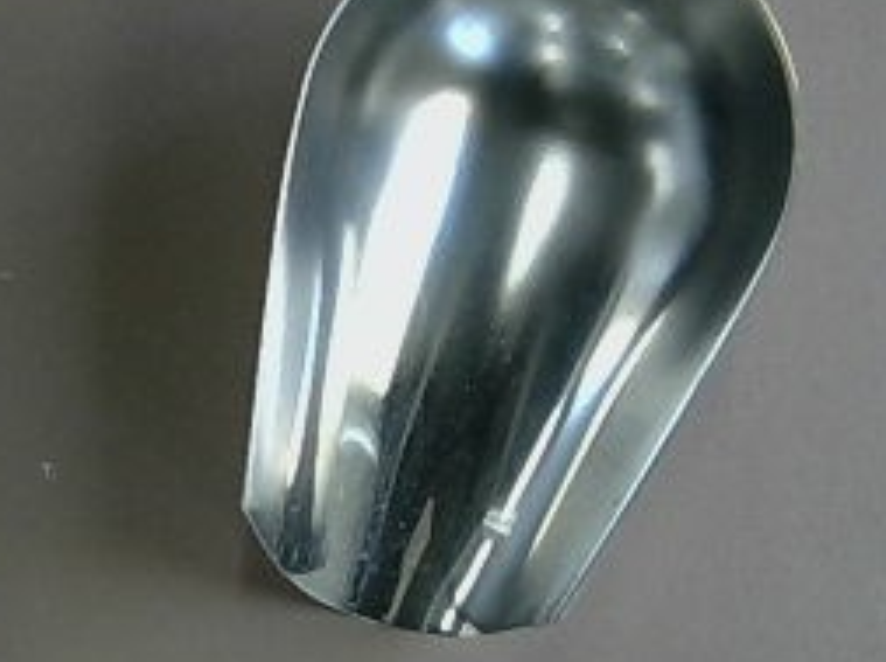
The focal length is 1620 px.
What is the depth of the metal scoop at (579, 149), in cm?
31.3
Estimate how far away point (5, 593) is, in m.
0.341
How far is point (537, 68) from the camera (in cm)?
32.7
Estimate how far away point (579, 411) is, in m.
0.333
